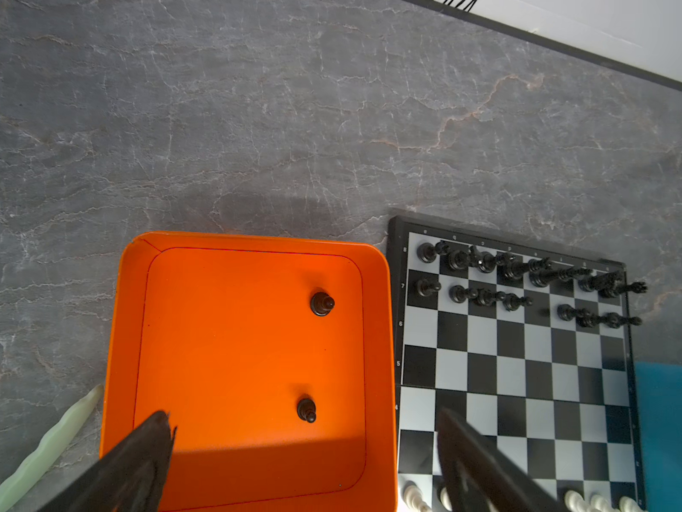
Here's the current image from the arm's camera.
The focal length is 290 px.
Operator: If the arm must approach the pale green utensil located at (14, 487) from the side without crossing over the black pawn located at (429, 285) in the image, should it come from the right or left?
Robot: Left
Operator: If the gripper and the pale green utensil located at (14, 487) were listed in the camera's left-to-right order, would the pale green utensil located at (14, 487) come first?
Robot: Yes
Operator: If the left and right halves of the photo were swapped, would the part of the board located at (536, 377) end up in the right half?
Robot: No
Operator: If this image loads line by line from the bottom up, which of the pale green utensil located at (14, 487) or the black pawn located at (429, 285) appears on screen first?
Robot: The pale green utensil
